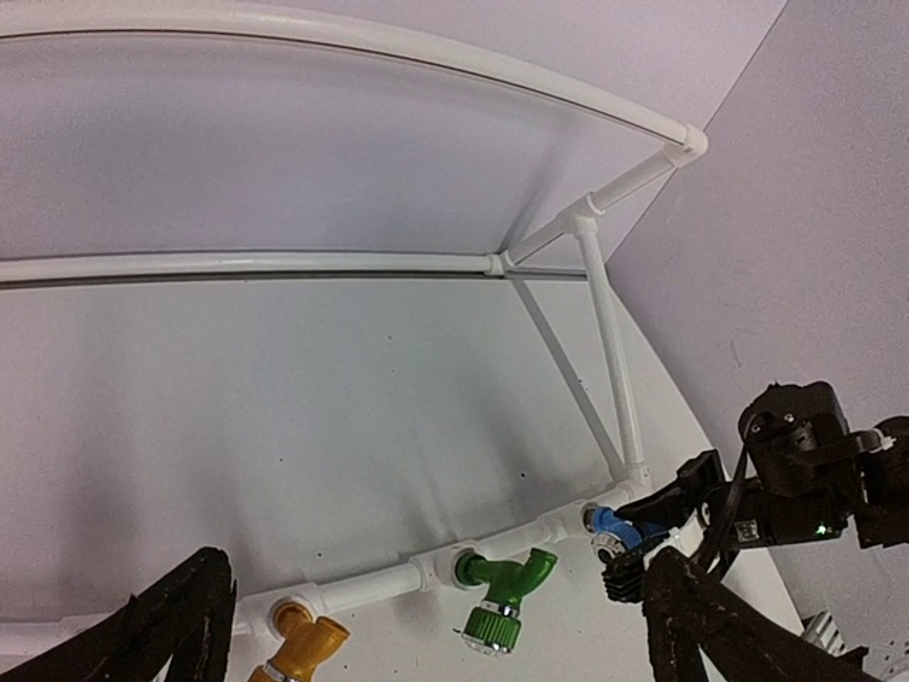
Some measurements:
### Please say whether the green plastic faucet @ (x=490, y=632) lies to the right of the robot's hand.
yes

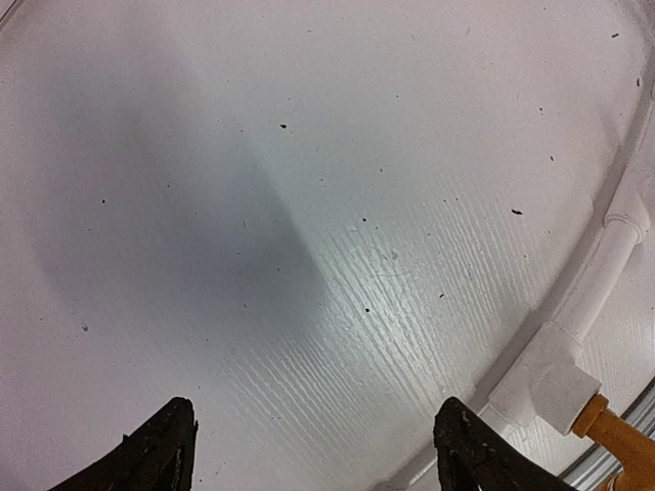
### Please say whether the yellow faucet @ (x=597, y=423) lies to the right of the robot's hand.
yes

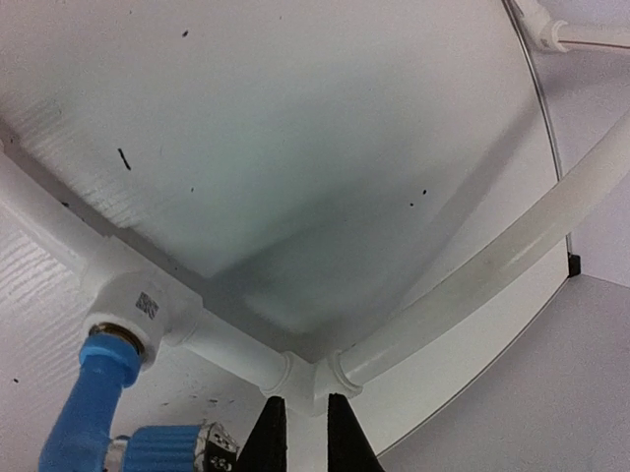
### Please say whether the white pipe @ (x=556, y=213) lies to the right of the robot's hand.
yes

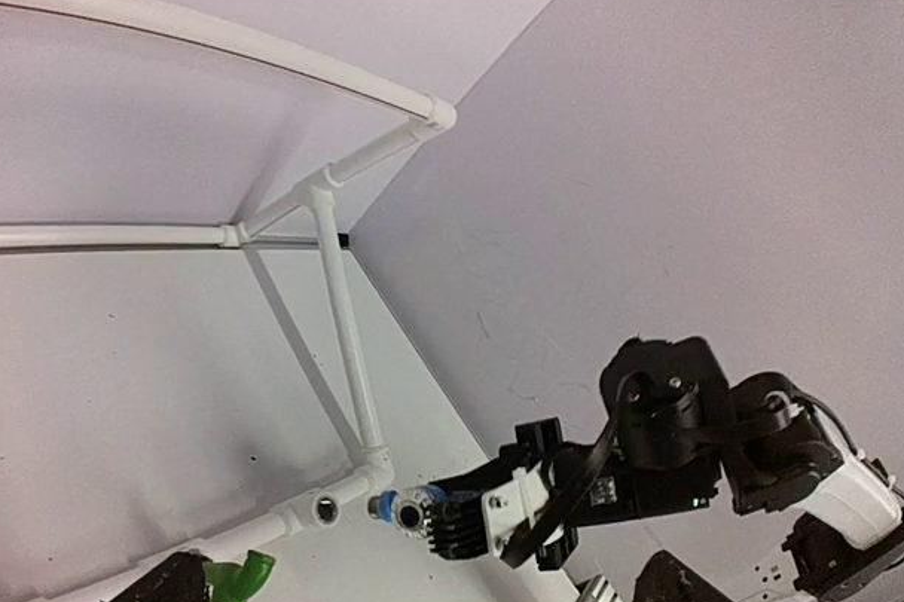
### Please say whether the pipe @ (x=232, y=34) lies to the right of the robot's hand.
no

